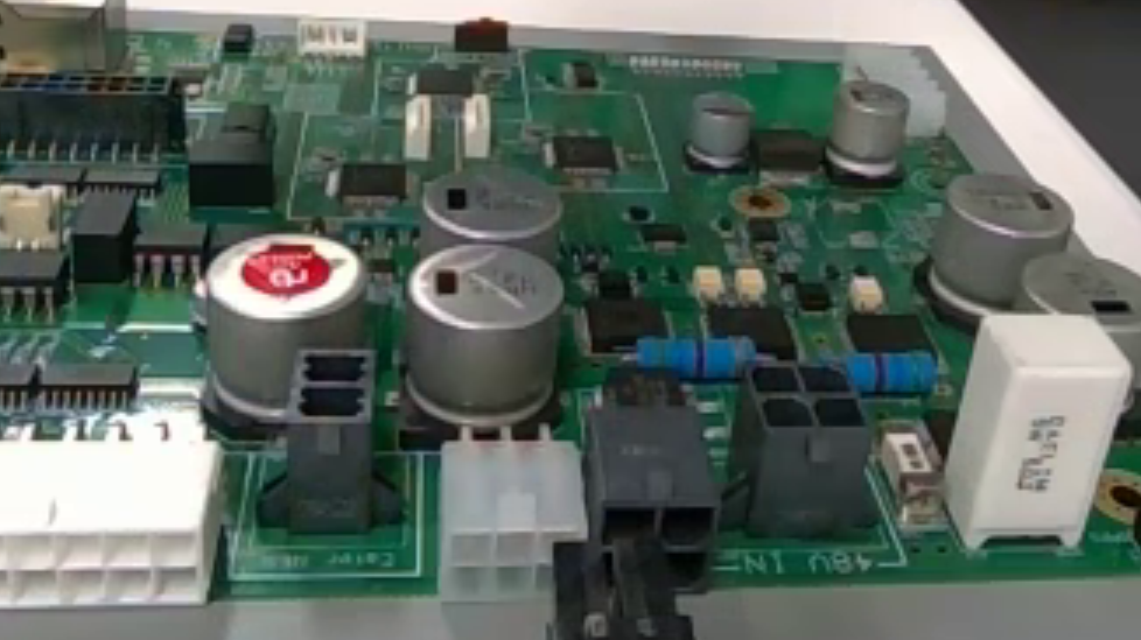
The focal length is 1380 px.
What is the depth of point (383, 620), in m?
0.14
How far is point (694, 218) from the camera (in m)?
0.21
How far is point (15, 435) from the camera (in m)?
0.15
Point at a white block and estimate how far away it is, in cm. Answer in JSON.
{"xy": [1034, 435], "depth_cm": 14.5}
